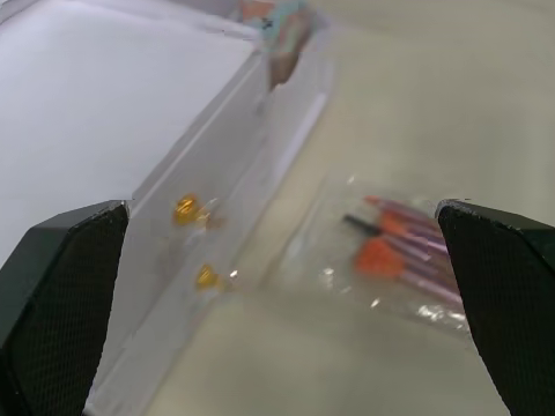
> Give the 3D distance separating pixel x=286, y=127 and pixel x=68, y=65.
135 millimetres
> Tell me the distance from the viewpoint to pixel x=519, y=331.
77 millimetres
> which of pixel x=124, y=175 and pixel x=260, y=198 does the camera see from farther away
pixel x=260, y=198
